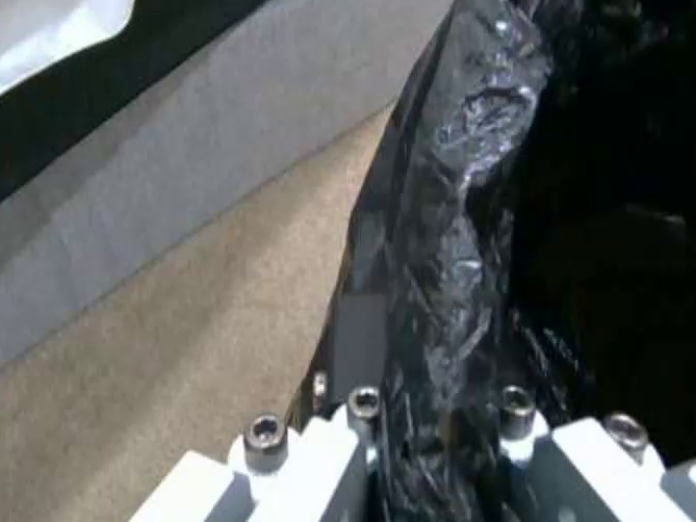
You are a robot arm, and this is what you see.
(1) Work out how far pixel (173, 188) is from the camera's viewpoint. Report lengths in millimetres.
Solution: 529
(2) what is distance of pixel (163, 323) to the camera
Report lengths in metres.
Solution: 0.53
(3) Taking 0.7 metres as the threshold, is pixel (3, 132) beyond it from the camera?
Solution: no
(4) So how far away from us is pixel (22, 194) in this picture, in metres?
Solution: 0.40
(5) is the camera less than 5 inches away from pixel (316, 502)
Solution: yes
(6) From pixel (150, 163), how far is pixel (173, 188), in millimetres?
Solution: 43
